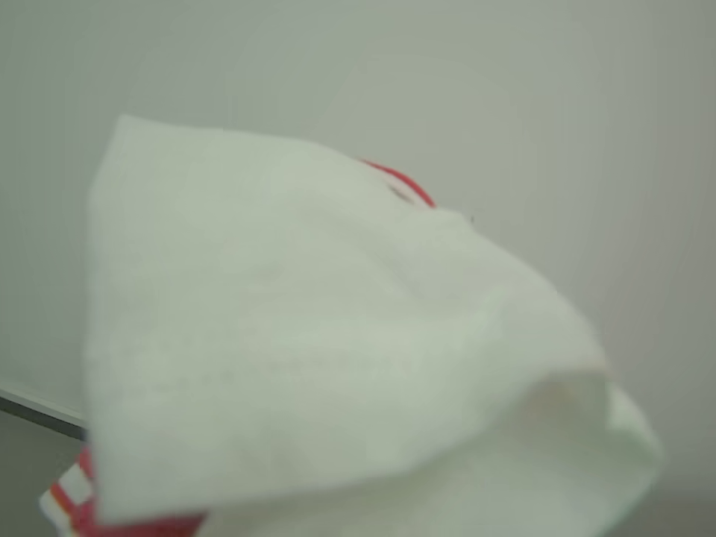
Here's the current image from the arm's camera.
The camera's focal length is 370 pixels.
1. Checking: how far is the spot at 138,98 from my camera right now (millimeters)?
Roughly 549 mm.
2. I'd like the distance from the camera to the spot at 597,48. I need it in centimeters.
That's 40.7 cm.
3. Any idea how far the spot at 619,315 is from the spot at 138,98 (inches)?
Around 29.2 in, point to point.
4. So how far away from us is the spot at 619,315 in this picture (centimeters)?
I'd estimate 45.4 cm.
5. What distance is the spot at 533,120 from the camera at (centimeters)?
The camera is 43.7 cm from the spot at 533,120.
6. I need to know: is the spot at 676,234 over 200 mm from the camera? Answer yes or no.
Yes
